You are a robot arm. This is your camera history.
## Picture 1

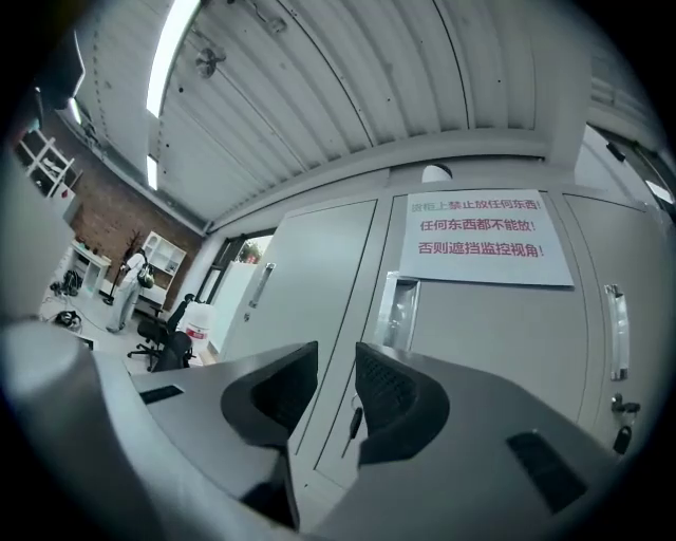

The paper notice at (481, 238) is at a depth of 15.4 cm.
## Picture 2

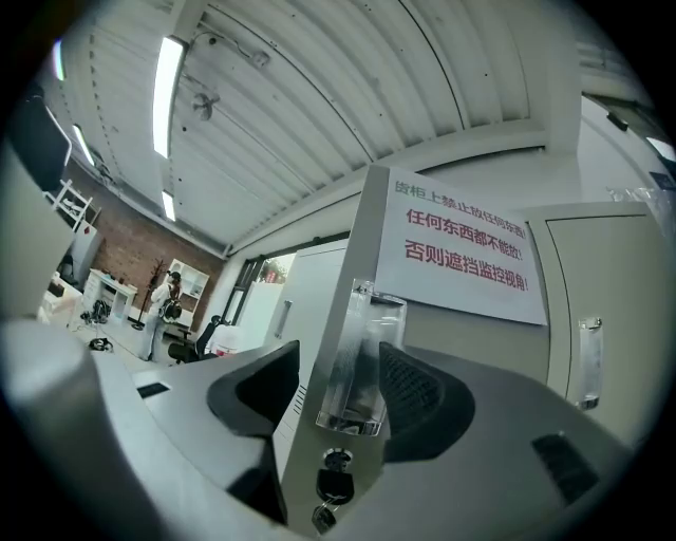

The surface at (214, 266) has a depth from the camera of 376.0 cm.
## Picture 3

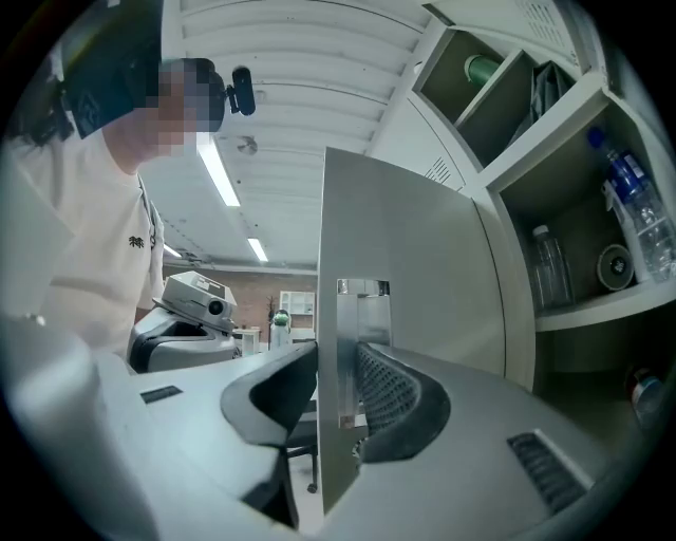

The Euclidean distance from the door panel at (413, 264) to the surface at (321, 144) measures 193.1 cm.
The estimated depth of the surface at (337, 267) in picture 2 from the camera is 36.8 cm.
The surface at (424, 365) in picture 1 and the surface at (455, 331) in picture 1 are 9.7 cm apart.
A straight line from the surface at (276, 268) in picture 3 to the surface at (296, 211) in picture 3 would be 267.6 cm long.
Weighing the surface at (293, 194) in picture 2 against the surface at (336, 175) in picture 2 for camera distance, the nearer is the surface at (336, 175) in picture 2.
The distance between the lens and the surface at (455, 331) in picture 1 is 13.0 cm.
